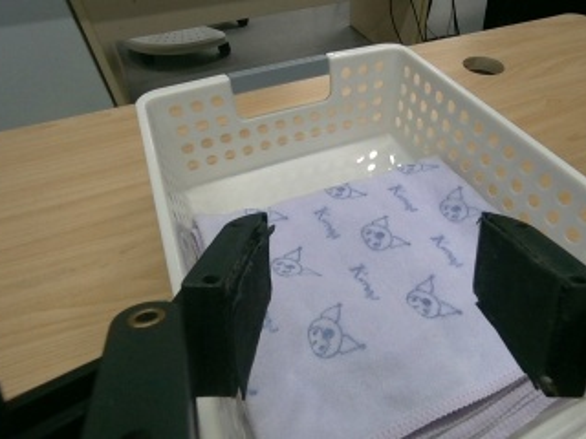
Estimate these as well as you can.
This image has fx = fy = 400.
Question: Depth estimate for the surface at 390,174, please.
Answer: 28.7 centimeters

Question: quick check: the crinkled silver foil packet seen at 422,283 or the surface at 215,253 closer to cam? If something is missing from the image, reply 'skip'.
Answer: skip

